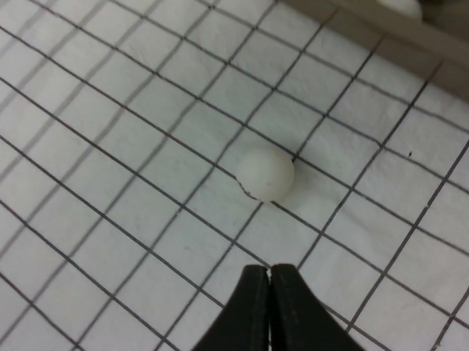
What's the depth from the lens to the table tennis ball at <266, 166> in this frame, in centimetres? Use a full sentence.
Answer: The camera sees the table tennis ball at <266, 166> at a depth of 33.1 centimetres.
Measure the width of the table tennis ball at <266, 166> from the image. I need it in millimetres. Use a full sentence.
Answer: The estimated width of the table tennis ball at <266, 166> is 44 millimetres.
